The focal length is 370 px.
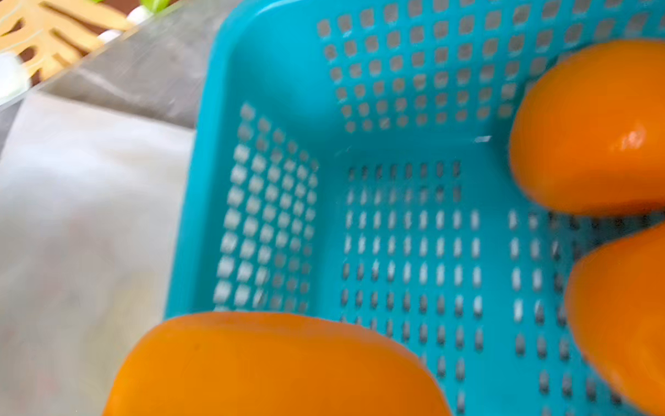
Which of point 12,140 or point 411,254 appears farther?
point 12,140

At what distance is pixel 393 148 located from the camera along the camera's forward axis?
25.0cm

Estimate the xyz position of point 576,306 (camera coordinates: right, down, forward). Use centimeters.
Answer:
(10.3, 4.0, 18.1)

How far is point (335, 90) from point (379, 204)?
0.071 m

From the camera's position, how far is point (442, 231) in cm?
23.0

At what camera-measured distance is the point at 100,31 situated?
1.283 ft

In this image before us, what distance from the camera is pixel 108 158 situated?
289 millimetres

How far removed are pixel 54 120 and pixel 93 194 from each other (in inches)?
3.94

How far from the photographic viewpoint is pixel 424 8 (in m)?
0.175

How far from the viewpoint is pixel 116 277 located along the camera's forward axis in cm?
25.9

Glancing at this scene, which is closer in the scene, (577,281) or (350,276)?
(577,281)

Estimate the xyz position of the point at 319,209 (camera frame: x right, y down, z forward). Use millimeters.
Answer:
(-11, 1, 241)

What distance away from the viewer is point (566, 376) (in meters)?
0.198

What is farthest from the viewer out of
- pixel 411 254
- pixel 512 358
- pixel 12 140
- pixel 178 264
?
pixel 12 140

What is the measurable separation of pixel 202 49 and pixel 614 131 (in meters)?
0.303

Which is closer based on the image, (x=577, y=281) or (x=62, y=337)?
(x=577, y=281)

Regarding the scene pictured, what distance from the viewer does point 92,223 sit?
27.6cm

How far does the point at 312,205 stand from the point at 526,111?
11.8 cm

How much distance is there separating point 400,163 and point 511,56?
0.078 metres

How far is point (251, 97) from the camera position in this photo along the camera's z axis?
0.188m

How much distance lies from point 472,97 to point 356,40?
71 millimetres

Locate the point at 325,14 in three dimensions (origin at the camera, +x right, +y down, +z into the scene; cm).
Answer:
(-0.5, -8.6, 18.0)

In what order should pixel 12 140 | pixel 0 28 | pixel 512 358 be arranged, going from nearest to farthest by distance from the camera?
pixel 512 358
pixel 12 140
pixel 0 28
